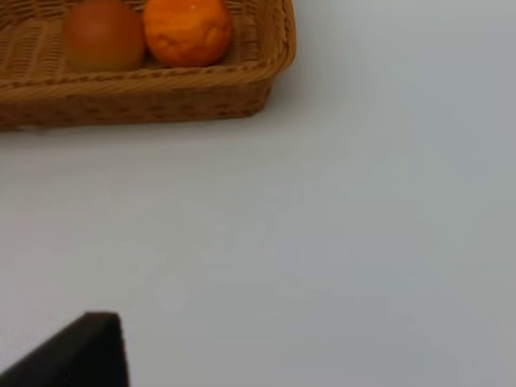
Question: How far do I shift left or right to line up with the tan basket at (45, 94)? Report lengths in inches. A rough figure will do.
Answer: 8 in to the left.

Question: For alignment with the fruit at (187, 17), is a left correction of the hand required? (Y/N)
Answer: Y.

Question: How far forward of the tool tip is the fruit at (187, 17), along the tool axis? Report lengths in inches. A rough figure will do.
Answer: 17 in.

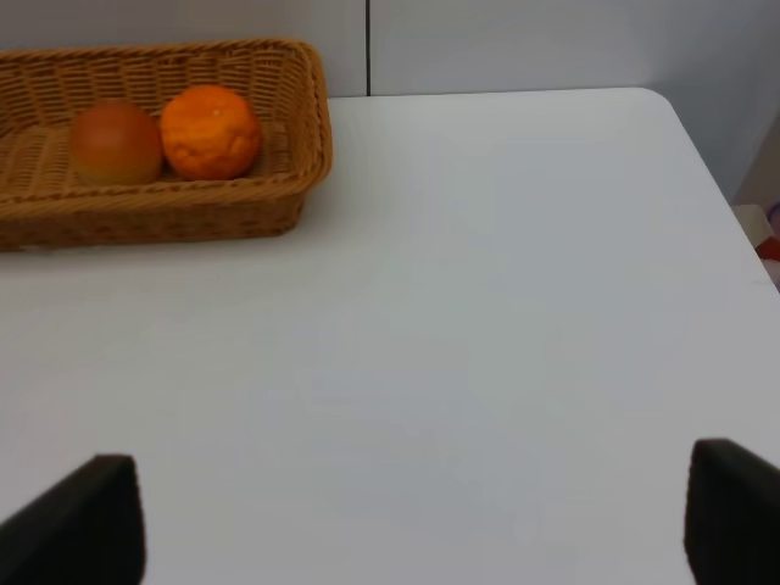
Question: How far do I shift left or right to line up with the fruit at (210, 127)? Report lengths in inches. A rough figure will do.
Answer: 5 in to the left.

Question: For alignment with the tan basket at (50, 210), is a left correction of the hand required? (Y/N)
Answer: Y.

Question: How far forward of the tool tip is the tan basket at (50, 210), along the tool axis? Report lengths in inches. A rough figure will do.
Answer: 14 in.

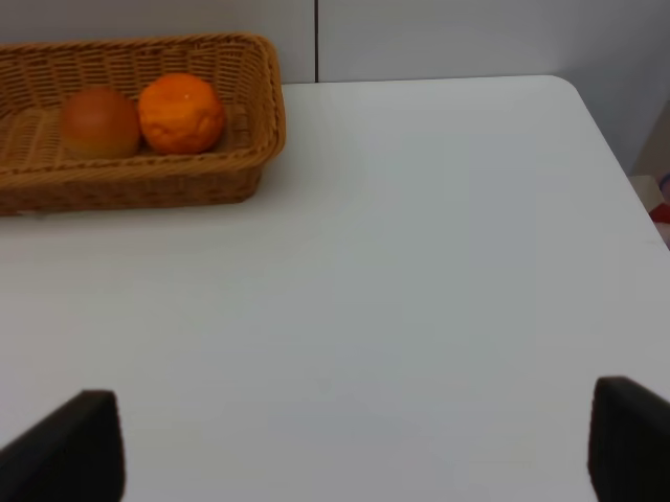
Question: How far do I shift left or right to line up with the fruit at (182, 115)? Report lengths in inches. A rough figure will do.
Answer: 5 in to the left.

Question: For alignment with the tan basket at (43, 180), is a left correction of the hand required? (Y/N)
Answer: Y.

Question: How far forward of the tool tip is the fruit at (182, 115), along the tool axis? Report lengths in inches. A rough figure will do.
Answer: 17 in.

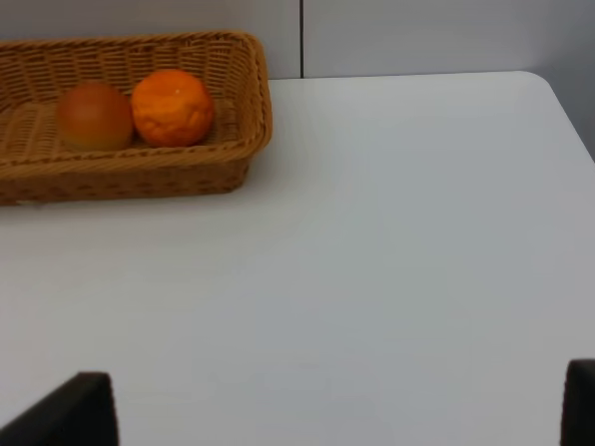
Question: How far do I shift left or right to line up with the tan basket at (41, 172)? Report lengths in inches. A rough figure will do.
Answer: 8 in to the left.

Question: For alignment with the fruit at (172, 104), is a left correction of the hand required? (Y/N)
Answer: Y.

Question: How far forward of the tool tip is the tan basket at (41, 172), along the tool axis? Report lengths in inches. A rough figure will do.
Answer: 14 in.

